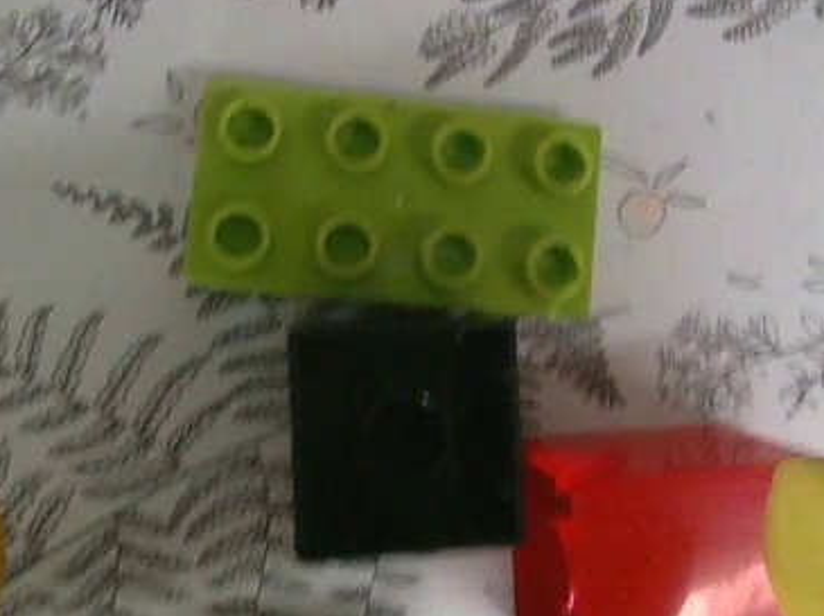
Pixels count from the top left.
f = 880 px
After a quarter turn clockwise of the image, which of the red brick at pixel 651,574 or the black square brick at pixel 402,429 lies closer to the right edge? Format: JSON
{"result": "the black square brick"}

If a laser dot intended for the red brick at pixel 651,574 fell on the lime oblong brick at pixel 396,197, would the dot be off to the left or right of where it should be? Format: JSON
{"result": "left"}

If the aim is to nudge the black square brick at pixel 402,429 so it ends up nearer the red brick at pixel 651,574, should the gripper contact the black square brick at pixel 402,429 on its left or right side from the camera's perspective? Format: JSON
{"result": "left"}

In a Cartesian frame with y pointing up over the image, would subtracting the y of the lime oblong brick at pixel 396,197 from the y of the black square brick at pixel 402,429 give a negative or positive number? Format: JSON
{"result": "negative"}

